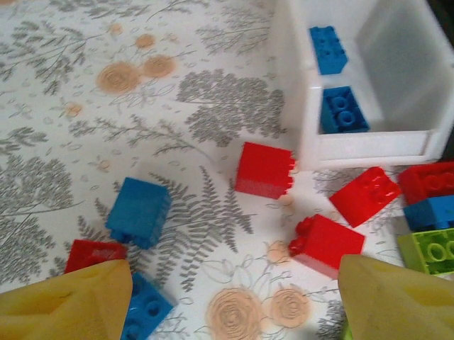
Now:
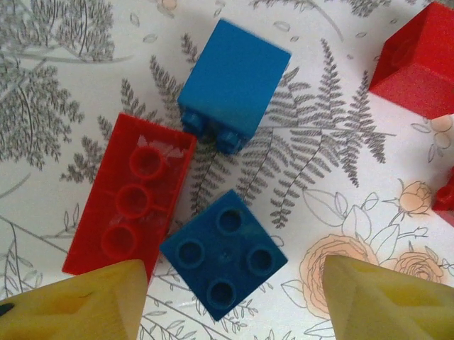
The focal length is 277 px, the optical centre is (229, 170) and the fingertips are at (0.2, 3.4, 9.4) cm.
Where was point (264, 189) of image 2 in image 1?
[175, 267]
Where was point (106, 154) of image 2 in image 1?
[67, 266]
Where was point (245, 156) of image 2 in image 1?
[160, 248]
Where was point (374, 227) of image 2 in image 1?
[253, 278]
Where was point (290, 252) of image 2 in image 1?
[197, 307]
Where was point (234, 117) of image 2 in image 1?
[137, 229]
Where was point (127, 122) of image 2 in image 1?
[78, 244]
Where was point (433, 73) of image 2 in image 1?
[255, 181]
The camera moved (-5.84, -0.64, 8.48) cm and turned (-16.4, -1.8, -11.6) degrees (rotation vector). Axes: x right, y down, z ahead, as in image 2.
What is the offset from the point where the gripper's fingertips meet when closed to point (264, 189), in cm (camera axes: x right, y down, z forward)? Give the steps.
Match in image 1: (175, 267)
Lens distortion: small
Without the rotation = (175, 267) rotated by (16.4, 1.8, 11.6) degrees = (177, 173)
Disparity in x = 177 - 264 = -87 px
Pixels from centre = 177 - 229 = -52 px
Depth = (focal length * move right - pixels from centre * move ahead) / disparity = (277 * (-5.84) - (-52) * 8.48) / (-87) = (-1617.68 - (-440.96)) / (-87) = -1176.72 / (-87) = 13.5 cm
Right of the camera = (x - centre x) * depth / focal length = (264 - 229) * 13.5 / 277 = 1.7 cm
Down from the camera = (y - centre y) * depth / focal length = (189 - 170) * 13.5 / 277 = 0.9 cm
From the fingertips = (right, down, depth) - fingertips = (1.7, 0.9, 13.5) - (0.2, 3.4, 9.4) = (1.5, -2.5, 4.1) cm
Would closing now pinch that exact spot? no
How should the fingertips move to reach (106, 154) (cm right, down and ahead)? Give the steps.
Match in image 1: (67, 266)
Lens distortion: small
Without the rotation = (67, 266) rotated by (16.4, 1.8, 11.6) degrees = (77, 152)
Disparity in x = 77 - 106 = -29 px
Pixels from centre = 77 - 229 = -152 px
Depth = (focal length * move right - pixels from centre * move ahead) / disparity = (277 * (-5.84) - (-152) * 8.48) / (-29) = (-1617.68 - (-1288.96)) / (-29) = -328.72 / (-29) = 11.3 cm
Right of the camera = (x - centre x) * depth / focal length = (106 - 229) * 11.3 / 277 = -5.0 cm
Down from the camera = (y - centre y) * depth / focal length = (154 - 170) * 11.3 / 277 = -0.7 cm
From the fingertips = (right, down, depth) - fingertips = (-5.0, -0.7, 11.3) - (0.2, 3.4, 9.4) = (-5.2, -4.1, 1.9) cm
Would closing now pinch that exact spot? no
